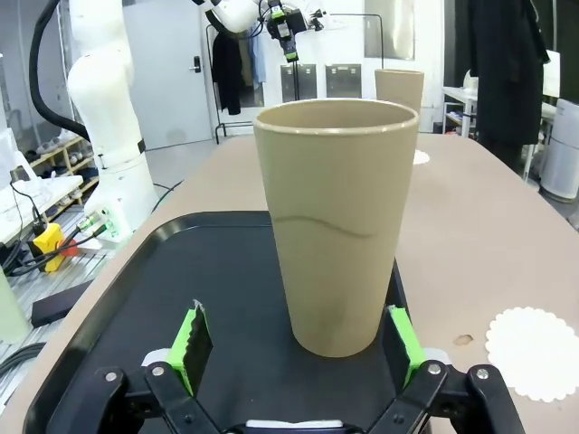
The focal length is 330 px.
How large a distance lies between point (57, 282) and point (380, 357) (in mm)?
624

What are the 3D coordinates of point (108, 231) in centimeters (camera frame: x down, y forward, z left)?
(1.2, 60.7, 38.7)

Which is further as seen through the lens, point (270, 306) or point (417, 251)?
point (417, 251)

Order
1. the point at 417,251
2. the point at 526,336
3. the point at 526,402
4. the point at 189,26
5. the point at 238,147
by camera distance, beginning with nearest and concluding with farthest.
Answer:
1. the point at 526,402
2. the point at 526,336
3. the point at 417,251
4. the point at 238,147
5. the point at 189,26

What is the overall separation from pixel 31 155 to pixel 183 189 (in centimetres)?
261.4

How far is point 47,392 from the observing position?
0.17 metres

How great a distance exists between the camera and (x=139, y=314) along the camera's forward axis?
25.9cm

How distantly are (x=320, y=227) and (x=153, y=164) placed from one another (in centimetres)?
362.9

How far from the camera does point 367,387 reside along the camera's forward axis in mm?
190

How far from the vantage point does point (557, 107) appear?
1939 millimetres

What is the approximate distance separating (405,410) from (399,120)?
0.14m

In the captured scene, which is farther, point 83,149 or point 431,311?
point 83,149

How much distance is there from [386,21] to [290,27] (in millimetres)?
3298

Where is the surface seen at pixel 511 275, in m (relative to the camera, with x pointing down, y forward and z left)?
(0.049, 0.269, -0.211)

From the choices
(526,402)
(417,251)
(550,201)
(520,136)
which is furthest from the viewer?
(550,201)

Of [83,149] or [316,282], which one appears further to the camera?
[83,149]

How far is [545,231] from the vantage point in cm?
32.7

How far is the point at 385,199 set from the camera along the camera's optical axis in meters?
0.15

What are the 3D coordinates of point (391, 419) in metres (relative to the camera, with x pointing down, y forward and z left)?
(0.050, 0.071, -0.025)

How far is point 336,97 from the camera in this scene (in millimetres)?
3586

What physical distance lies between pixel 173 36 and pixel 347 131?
159.81 inches

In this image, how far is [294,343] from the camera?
22.6cm

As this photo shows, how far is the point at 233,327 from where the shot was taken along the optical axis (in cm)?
24.3
